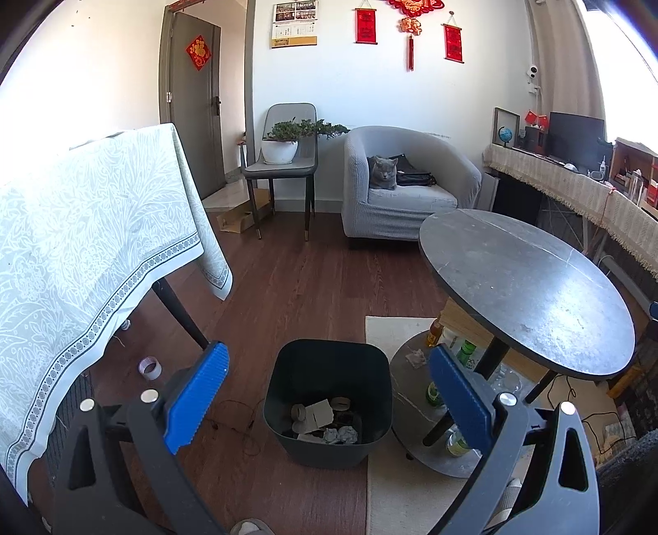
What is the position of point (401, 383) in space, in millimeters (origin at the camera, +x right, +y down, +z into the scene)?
(190, 281, 577)

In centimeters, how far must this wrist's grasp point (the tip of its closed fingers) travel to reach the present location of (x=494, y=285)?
26.3

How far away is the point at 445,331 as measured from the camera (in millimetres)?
566

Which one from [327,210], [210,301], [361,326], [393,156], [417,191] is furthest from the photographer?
[327,210]

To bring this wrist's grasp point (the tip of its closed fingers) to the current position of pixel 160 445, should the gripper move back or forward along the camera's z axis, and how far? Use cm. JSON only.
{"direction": "back", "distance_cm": 8.4}

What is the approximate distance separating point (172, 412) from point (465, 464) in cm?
60.2

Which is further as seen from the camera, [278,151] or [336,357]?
[278,151]

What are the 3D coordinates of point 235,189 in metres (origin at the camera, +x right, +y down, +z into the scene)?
(-1.008, -0.912, 2.547)

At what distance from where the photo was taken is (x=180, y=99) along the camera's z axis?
159.7cm

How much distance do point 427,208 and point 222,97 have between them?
254.8 centimetres

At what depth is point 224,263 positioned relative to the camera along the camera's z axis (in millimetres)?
580

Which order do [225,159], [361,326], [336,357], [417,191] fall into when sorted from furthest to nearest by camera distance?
[225,159]
[417,191]
[361,326]
[336,357]

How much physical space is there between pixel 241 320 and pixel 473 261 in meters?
0.854

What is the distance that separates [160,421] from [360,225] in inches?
49.13

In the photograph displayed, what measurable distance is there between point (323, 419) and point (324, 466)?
130 millimetres

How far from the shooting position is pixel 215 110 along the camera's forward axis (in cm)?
214.1

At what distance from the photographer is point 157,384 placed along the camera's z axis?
65.8cm

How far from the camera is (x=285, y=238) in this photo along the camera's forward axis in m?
1.533

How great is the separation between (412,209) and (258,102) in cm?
131.1

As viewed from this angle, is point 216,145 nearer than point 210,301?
No

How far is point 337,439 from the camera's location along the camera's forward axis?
531 mm

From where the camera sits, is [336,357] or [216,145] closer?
[336,357]

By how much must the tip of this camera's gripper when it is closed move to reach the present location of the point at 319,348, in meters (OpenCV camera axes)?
(-0.015, 0.128, 0.393)

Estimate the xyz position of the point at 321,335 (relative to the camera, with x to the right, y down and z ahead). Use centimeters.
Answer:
(-1.9, 22.6, 89.4)

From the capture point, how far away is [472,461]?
0.370m

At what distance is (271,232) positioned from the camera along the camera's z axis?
1.607 m

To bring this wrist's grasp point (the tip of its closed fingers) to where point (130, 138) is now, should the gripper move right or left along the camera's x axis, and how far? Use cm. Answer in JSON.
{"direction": "left", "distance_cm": 31.9}
